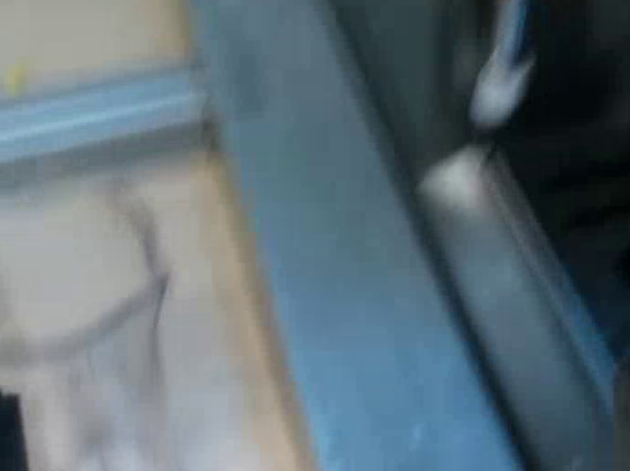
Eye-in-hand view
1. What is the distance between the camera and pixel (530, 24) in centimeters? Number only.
31.9
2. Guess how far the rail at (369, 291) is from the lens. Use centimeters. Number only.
32.4
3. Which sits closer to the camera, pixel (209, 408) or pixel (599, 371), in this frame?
pixel (599, 371)
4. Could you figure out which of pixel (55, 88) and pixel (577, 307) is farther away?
pixel (55, 88)
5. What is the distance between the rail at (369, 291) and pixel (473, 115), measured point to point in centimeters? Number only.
6.4
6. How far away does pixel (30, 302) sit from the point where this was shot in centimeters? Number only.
29.0
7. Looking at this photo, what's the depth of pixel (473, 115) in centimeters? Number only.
34.0
